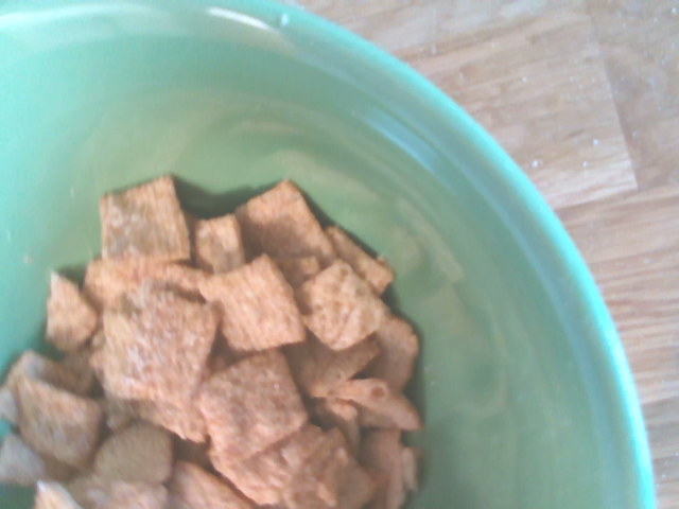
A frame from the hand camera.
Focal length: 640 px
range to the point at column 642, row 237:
0.153 m
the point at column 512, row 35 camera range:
0.159 m
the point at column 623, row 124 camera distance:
0.154 m
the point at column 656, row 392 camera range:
0.150 m
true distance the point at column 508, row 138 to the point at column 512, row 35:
0.025 m
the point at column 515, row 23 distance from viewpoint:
0.159 m
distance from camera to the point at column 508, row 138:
0.158 m
